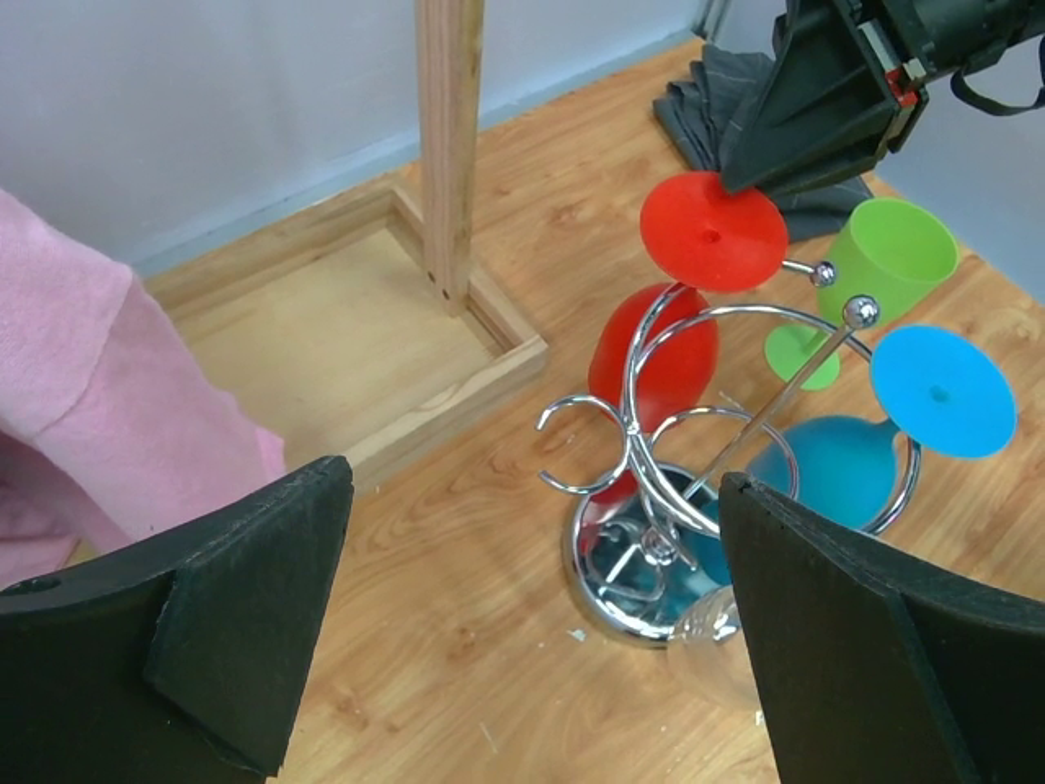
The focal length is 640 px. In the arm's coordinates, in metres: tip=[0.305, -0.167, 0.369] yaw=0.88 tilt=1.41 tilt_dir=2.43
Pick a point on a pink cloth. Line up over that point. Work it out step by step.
Pink cloth: pixel (121, 448)
Where the gripper would land: (490, 674)
Offset right in the image ≈ -0.119 m
Offset up in the image ≈ 0.020 m
Image right, in the arm's axes = (cos(yaw), sin(yaw)) = (cos(0.88), sin(0.88)) = (0.637, 0.771)
Image up, in the arm's axes = (-sin(yaw), cos(yaw)) = (-0.771, 0.637)
Move = offset right · image right + offset up · image up = -0.119 · (0.637, 0.771) + 0.020 · (-0.771, 0.637) = (-0.091, -0.079) m
New position = tip + move = (0.305, -0.167) + (-0.091, -0.079) = (0.214, -0.246) m
Distance to move = √((-0.091)² + (-0.079)²) = 0.121 m
Already lined up (within 0.02 m)? 0.121 ≥ 0.02, so no
